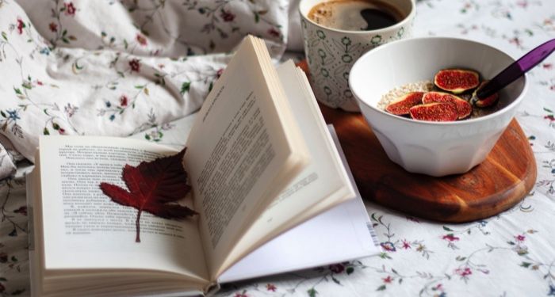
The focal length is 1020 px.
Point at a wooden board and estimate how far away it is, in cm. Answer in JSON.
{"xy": [438, 191], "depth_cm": 81.4}
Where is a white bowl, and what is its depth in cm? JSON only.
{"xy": [426, 134], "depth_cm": 78.6}
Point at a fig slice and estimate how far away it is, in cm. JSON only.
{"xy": [435, 112], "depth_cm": 83.1}
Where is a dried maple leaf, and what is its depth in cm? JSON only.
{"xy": [153, 188], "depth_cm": 79.9}
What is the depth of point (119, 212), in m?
0.770
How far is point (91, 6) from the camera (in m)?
0.974
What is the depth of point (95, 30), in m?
0.979
